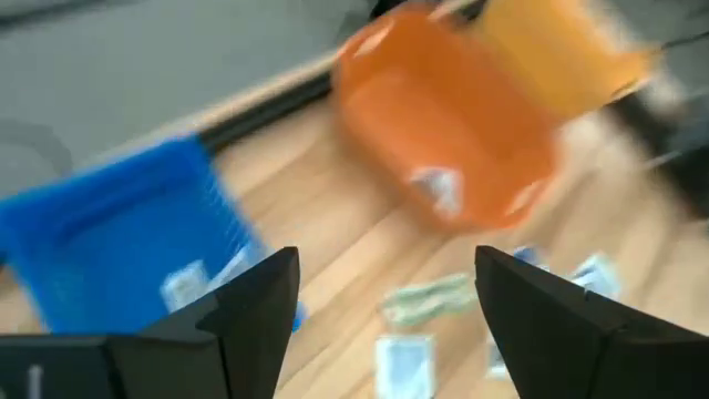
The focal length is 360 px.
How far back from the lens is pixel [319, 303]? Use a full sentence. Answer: The range from the camera to pixel [319, 303] is 28.8 cm.
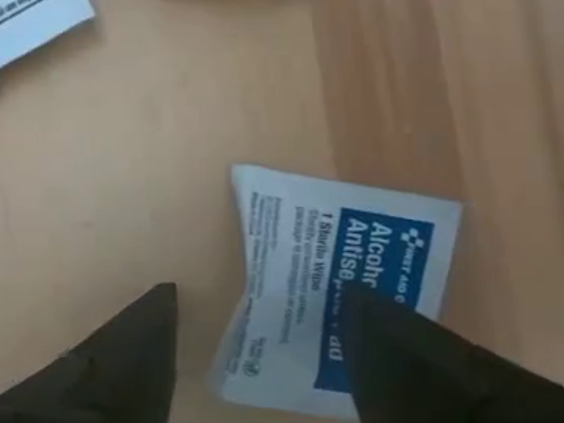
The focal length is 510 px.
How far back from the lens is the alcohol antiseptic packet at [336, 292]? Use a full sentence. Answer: The range from the camera to the alcohol antiseptic packet at [336, 292] is 10.9 cm.
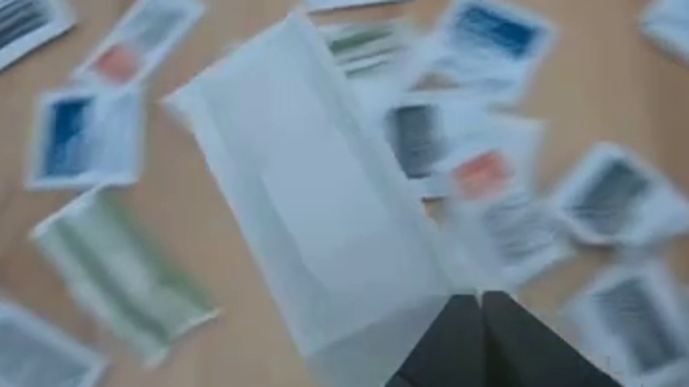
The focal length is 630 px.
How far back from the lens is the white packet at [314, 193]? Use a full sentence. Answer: The range from the camera to the white packet at [314, 193] is 12.0 cm.
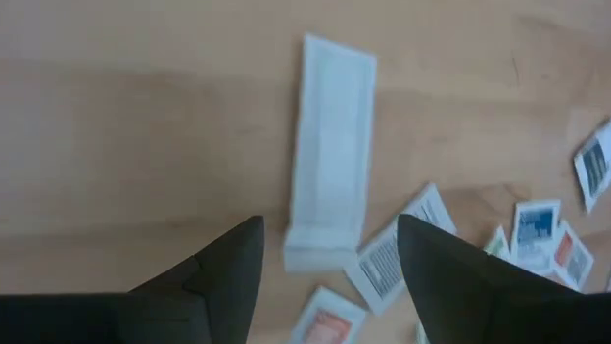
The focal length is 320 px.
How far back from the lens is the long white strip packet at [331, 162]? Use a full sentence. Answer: The range from the camera to the long white strip packet at [331, 162] is 12.3 cm.
